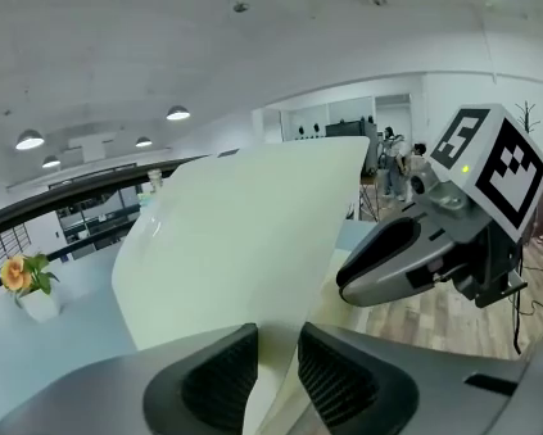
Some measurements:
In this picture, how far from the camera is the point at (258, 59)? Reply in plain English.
Estimated at 10.8 feet.
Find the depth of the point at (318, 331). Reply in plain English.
Around 0.3 feet.
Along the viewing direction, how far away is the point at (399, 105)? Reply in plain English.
12.5 feet or so.
